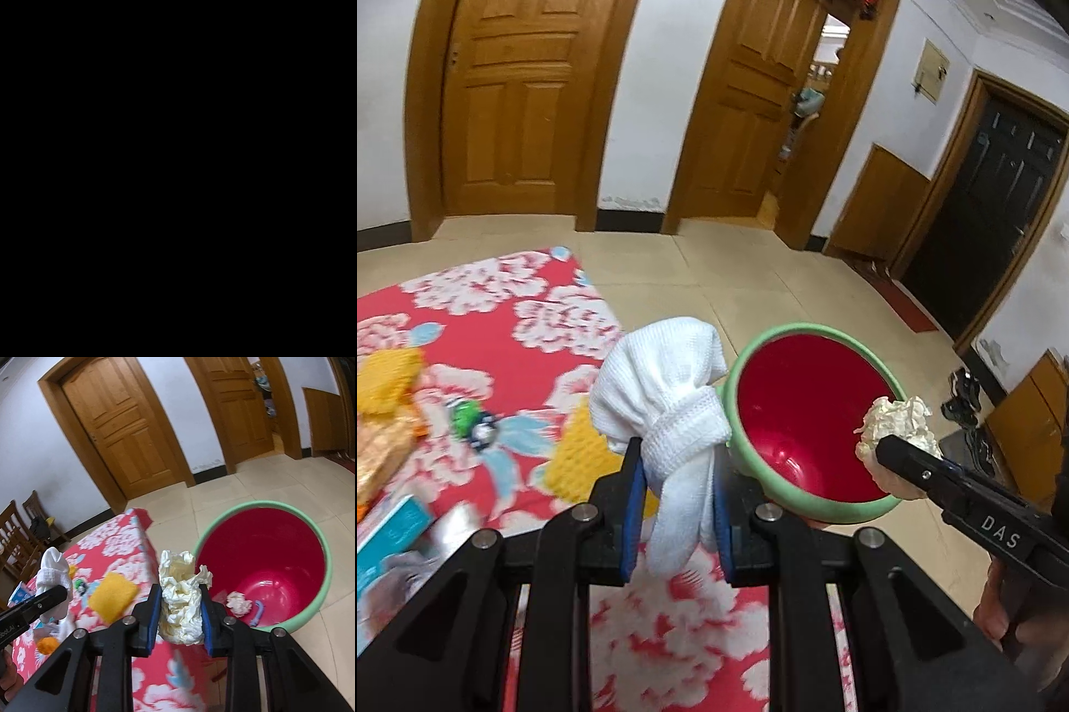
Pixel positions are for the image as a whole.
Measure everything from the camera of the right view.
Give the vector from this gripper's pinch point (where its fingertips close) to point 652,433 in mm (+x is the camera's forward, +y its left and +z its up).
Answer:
(-33, 6, 14)

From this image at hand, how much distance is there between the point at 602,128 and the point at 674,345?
5.039 feet

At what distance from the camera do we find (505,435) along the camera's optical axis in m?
0.197

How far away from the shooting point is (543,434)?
209 millimetres

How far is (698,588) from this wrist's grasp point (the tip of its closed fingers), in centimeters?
10.9

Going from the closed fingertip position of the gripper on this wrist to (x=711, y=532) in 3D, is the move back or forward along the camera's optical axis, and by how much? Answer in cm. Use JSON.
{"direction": "back", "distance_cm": 3.2}

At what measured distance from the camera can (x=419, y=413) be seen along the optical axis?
0.173 metres

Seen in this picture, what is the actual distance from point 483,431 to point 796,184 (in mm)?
2300

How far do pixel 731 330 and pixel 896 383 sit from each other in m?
0.929

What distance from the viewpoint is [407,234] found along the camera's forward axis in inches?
42.16

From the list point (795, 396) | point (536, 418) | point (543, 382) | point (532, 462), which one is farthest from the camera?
point (795, 396)

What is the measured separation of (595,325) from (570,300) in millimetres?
46

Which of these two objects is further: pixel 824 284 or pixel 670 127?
pixel 824 284

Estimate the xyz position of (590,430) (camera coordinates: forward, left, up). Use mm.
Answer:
(208, 80, -49)

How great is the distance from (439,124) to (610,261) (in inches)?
48.66

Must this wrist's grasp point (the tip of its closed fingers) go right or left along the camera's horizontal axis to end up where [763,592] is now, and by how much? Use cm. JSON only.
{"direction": "right", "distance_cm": 4.8}

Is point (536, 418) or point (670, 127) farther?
point (670, 127)

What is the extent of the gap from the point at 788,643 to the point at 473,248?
1.691 meters

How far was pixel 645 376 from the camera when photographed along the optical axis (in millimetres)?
104

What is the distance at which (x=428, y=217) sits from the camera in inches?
44.79

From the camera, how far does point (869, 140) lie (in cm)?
161.7

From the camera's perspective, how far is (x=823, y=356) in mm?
442

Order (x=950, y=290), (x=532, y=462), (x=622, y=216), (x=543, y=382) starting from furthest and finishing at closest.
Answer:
(x=950, y=290)
(x=622, y=216)
(x=543, y=382)
(x=532, y=462)

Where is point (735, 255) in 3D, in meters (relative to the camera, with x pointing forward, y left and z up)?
(1.774, -0.132, 0.543)

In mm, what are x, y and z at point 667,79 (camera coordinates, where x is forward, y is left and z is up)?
(1098, 164, 1213)

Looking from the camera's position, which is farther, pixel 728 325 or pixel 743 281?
pixel 743 281

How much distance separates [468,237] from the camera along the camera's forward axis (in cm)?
124.6
